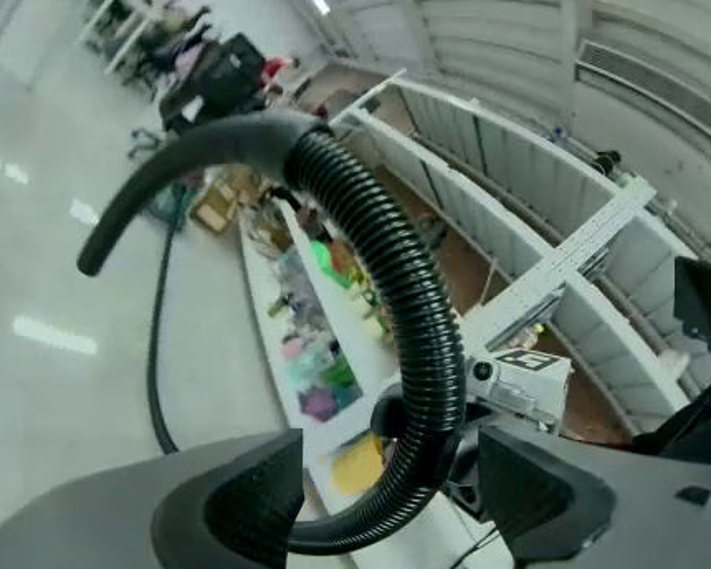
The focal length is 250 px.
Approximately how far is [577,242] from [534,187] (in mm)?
717

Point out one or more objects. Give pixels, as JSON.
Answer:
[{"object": "hose", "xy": [419, 316]}]

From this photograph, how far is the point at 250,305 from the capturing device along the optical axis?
1707 mm

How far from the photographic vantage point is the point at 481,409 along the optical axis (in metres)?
0.182

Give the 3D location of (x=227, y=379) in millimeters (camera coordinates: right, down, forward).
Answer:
(-648, 456, 1146)

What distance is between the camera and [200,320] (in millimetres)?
1279

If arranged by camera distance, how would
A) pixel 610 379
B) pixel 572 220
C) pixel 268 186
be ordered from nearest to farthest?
pixel 610 379, pixel 572 220, pixel 268 186

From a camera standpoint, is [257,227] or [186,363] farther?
[257,227]

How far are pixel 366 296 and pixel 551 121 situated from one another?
2.086 meters

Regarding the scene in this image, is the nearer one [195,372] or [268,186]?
[195,372]

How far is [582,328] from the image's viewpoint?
0.790m

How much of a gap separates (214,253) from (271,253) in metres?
0.430

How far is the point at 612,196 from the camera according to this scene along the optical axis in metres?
0.656

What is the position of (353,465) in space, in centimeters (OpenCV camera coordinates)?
(-3.4, 78.1, 92.6)

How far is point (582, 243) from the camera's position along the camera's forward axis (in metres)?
0.662

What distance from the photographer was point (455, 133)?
160.6 centimetres

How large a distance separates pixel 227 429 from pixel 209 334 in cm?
51.6

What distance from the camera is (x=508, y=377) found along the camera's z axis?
0.608ft
